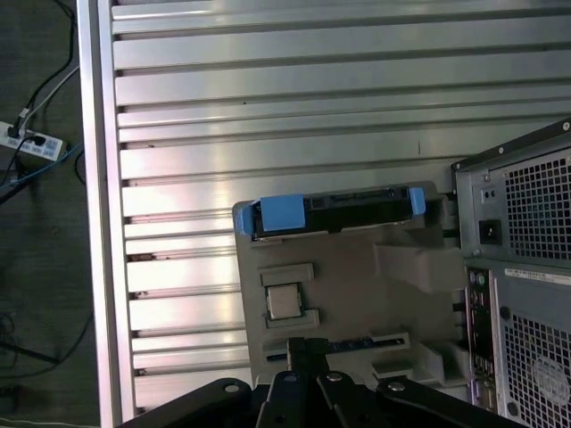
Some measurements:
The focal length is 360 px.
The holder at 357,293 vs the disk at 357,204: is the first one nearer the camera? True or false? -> False
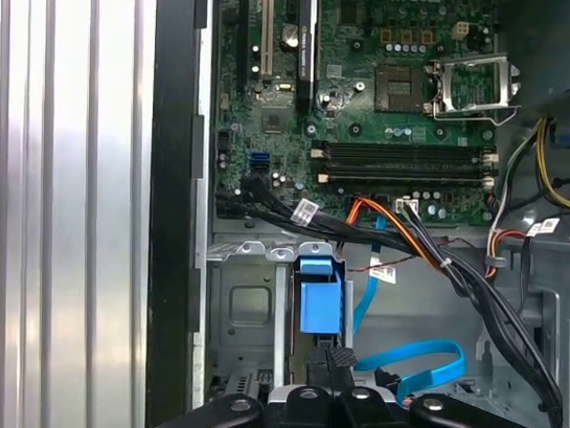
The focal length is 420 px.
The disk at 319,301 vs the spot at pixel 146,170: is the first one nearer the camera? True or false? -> True
